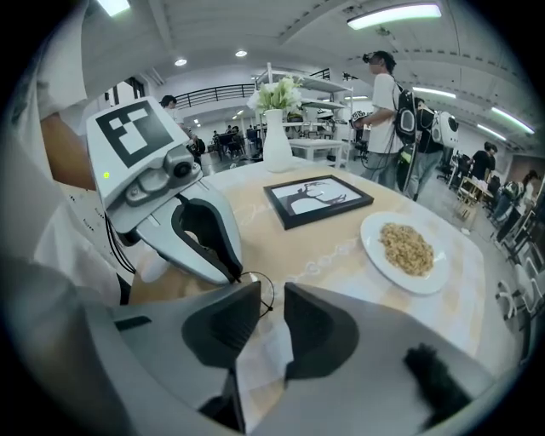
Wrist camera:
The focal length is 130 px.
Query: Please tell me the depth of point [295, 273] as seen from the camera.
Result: 14.4 cm
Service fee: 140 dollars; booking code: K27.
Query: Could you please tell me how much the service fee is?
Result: The service fee is 140 dollars.
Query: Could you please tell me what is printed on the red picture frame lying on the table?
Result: The frame on the table is actually black, and it holds a black-and-white picture.
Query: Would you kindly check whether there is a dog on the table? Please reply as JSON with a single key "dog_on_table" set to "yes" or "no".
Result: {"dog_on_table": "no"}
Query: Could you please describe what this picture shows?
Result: A wide-angle view from a gripper shows a table with a vase of flowers, a framed picture and a plate of food, with another gripper device at the left and people in a large indoor space behind.
